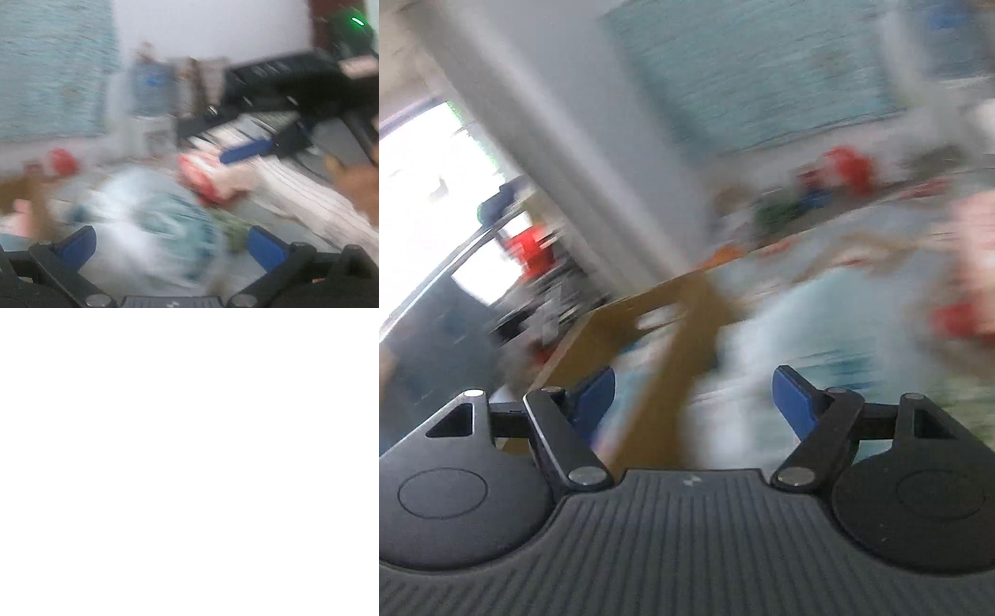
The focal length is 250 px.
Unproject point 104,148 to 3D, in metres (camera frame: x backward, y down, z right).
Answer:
(-1.908, -0.045, -0.673)

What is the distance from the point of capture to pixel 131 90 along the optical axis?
180.2 centimetres

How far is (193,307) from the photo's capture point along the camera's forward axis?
0.189ft

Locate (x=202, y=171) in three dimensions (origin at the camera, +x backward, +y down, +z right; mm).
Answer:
(-508, 36, 27)

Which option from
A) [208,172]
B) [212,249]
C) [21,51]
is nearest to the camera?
[212,249]

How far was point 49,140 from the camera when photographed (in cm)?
171.2

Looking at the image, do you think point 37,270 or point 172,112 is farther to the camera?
point 172,112

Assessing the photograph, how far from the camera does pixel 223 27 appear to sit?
2006mm

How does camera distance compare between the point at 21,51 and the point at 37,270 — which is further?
the point at 21,51

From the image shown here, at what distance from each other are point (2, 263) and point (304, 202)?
428 mm

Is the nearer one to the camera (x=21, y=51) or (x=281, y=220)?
(x=281, y=220)

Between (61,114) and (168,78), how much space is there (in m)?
0.845

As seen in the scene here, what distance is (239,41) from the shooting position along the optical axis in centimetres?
210.2

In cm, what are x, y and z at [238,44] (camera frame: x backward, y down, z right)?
(-210.4, -100.1, 45.7)

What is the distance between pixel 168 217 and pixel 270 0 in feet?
8.620

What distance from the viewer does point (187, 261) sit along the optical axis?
26.7 centimetres

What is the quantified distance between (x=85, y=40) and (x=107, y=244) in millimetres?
1792

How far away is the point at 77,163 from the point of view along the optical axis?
1814 millimetres

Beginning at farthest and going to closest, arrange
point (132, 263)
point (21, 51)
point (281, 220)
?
point (21, 51) → point (281, 220) → point (132, 263)

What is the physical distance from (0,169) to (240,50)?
228.9cm

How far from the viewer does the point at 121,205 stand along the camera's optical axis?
30.4cm

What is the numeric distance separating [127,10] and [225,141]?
63.66 inches

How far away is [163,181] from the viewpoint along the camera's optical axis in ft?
1.262
